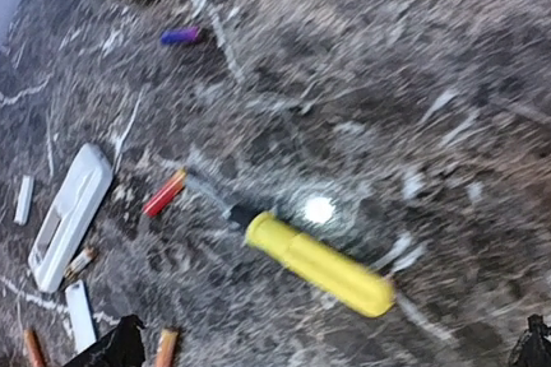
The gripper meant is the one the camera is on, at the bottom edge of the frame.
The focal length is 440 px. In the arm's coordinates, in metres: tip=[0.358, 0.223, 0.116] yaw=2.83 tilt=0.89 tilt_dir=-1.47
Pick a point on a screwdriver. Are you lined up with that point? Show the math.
Screwdriver: at (316, 263)
Spot straight below the gripper: (428, 325)
Gap right in the image ≈ -0.049 m
Gap up in the image ≈ 0.031 m
Image right, in the arm's axes = (cos(yaw), sin(yaw)) = (cos(2.83), sin(2.83)) = (-0.952, 0.307)
Image up, in the arm's axes = (-sin(yaw), cos(yaw)) = (-0.307, -0.952)
Move = gap right × image right + gap up × image up = -0.049 × (-0.952, 0.307) + 0.031 × (-0.307, -0.952) = (0.037, -0.045) m
Goal = tip + move = (0.358, 0.223) + (0.037, -0.045) = (0.395, 0.178) m
Length of the move = √(0.037² + (-0.045)²) = 0.058 m
Lined up (within 0.02 m)? 0.058 ≥ 0.02, so no
